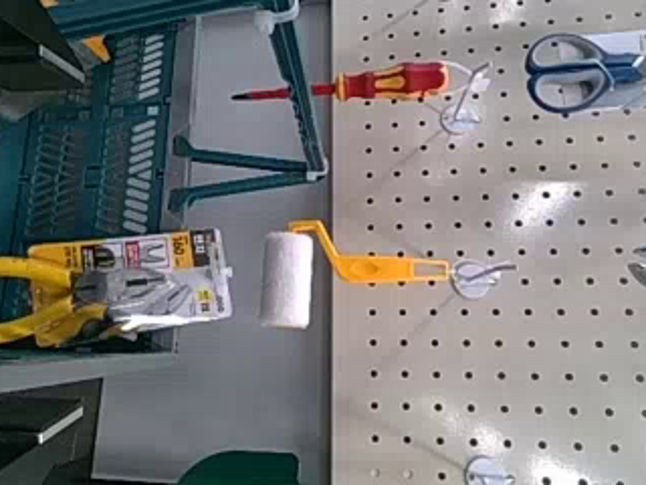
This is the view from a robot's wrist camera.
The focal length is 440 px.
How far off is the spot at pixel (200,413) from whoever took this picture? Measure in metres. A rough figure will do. 0.45 metres
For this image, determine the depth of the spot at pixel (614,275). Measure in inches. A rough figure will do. 17 inches
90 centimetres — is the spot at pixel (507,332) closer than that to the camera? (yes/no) Yes
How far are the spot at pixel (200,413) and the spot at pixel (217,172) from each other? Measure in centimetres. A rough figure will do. 28 centimetres
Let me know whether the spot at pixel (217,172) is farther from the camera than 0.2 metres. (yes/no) Yes
